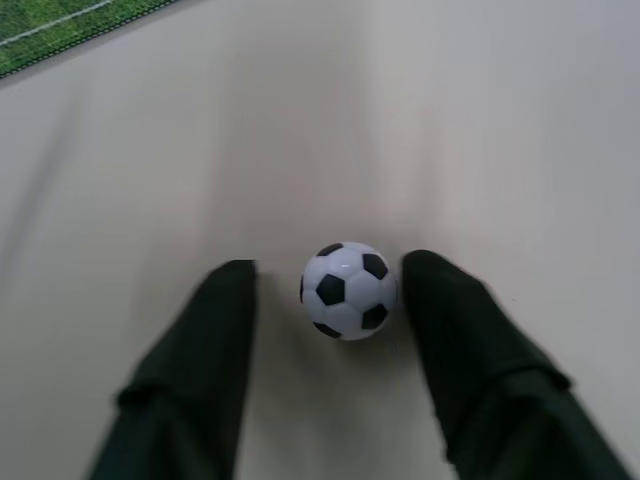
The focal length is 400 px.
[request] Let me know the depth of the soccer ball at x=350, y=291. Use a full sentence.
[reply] The distance from the camera to the soccer ball at x=350, y=291 is 8.5 cm.
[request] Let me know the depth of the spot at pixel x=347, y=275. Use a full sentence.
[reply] The distance from the camera to the spot at pixel x=347, y=275 is 8.6 cm.
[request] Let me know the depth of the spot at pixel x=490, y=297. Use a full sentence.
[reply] The distance from the camera to the spot at pixel x=490, y=297 is 7.6 cm.
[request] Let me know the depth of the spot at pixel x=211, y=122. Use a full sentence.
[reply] The distance from the camera to the spot at pixel x=211, y=122 is 12.4 cm.
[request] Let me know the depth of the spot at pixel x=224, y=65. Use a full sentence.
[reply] The distance from the camera to the spot at pixel x=224, y=65 is 13.3 cm.
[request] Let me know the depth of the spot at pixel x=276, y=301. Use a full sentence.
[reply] The distance from the camera to the spot at pixel x=276, y=301 is 10.0 cm.
